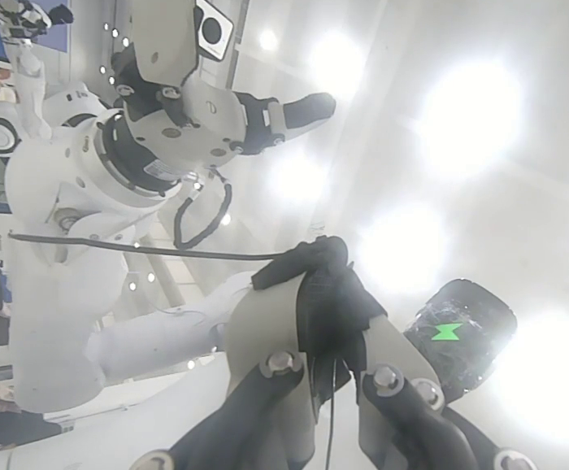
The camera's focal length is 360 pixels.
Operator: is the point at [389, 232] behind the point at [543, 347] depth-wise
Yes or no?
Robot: Yes
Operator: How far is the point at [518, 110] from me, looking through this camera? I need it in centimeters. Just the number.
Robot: 324
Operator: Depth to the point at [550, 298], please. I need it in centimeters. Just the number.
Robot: 299
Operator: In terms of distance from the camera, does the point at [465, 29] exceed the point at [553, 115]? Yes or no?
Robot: Yes
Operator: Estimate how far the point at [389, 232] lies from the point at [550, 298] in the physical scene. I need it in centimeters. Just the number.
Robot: 187
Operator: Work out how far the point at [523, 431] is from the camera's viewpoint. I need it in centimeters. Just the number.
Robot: 318
